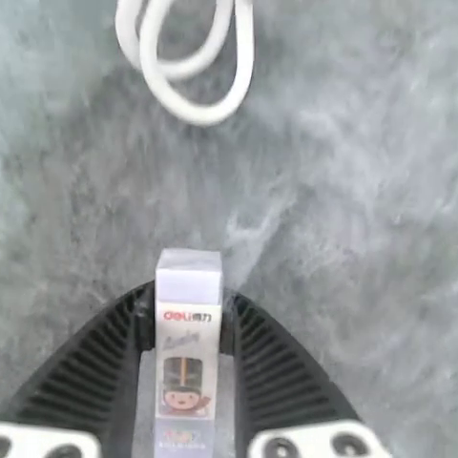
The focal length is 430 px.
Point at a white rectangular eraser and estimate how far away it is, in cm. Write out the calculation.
Location: (186, 347)
Edges: (156, 352), (219, 353)
Apparent span = √((219 − 156)² + (353 − 352)²) = 63 px
True span ≈ 1.8 cm
Distance from the camera = focal length × true span / apparent span = 430 × 1.8 / 63 = 12.3 cm
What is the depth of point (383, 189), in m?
0.176
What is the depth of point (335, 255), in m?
0.176
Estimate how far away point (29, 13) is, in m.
0.170
